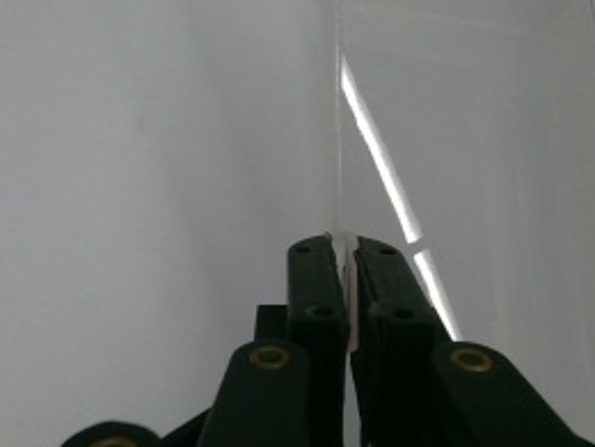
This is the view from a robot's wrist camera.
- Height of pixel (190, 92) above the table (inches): 0.0
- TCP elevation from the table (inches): 2.0
